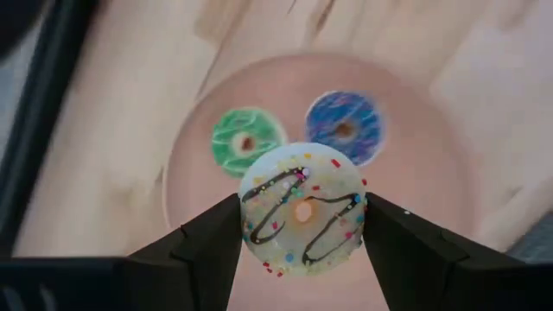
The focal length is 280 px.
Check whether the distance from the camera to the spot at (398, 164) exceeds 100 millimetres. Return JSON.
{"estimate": true}
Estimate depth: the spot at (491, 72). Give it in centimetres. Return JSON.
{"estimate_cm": 16.5}
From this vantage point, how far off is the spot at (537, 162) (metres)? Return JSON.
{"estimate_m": 0.171}
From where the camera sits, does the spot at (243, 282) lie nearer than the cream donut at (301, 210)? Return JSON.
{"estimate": false}
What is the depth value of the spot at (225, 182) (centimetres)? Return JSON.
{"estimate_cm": 19.3}
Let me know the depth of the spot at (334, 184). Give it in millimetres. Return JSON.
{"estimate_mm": 97}
